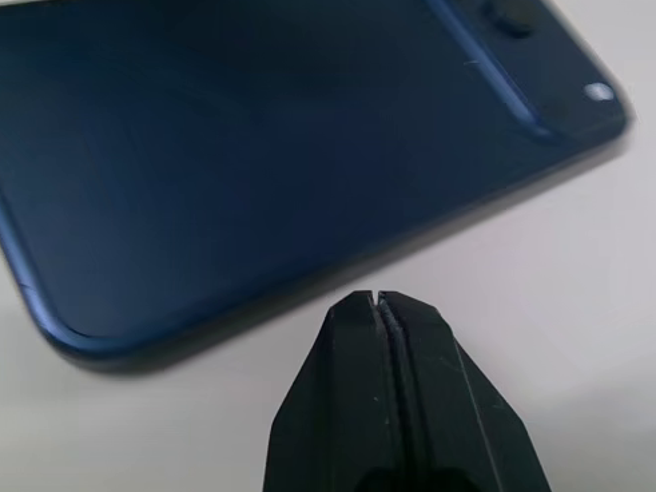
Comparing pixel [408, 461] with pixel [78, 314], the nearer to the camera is pixel [408, 461].
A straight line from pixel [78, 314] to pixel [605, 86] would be 155 mm long.
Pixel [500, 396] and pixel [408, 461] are 16 mm apart.
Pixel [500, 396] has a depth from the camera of 67 mm.
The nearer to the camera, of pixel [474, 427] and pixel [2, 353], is pixel [474, 427].
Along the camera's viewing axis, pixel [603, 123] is 152 mm out.
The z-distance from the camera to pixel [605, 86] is 159 mm.
